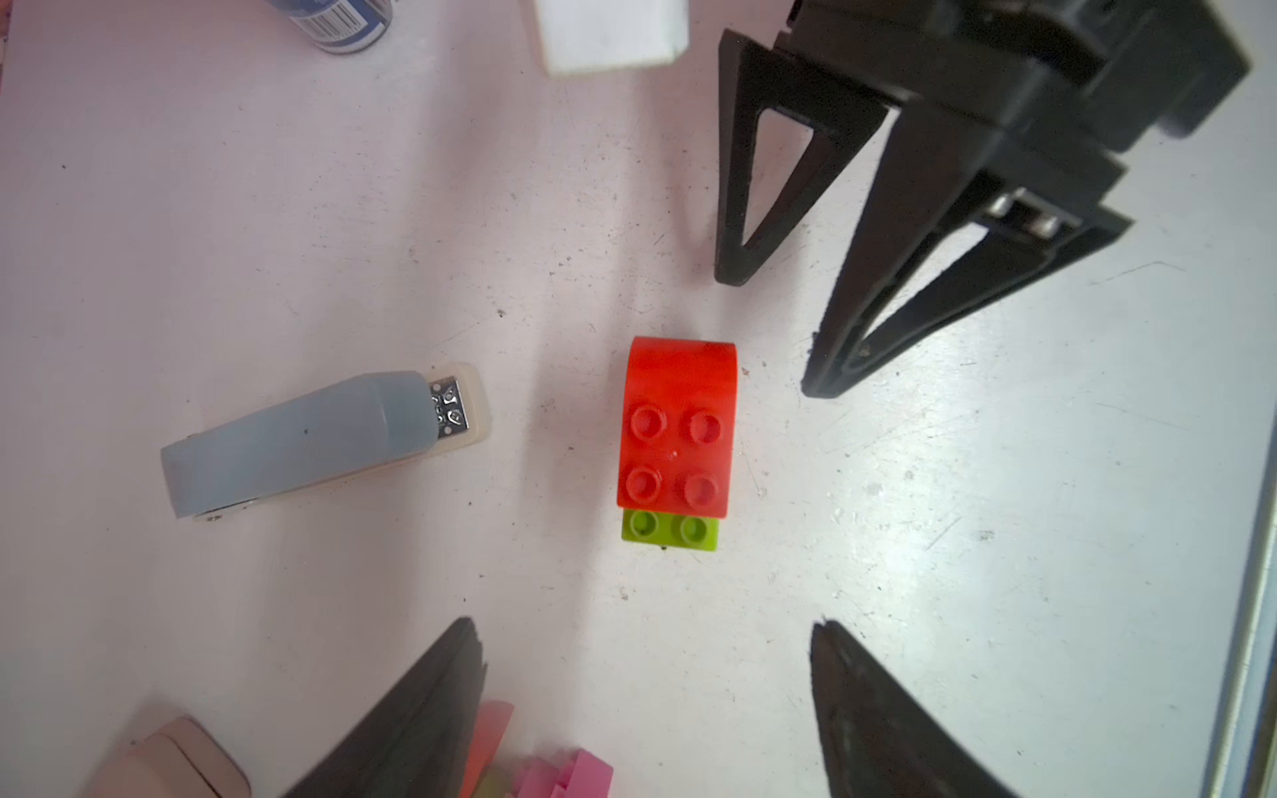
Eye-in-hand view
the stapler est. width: 3.3cm
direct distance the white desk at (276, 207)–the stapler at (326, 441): 15.8cm
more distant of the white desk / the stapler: the white desk
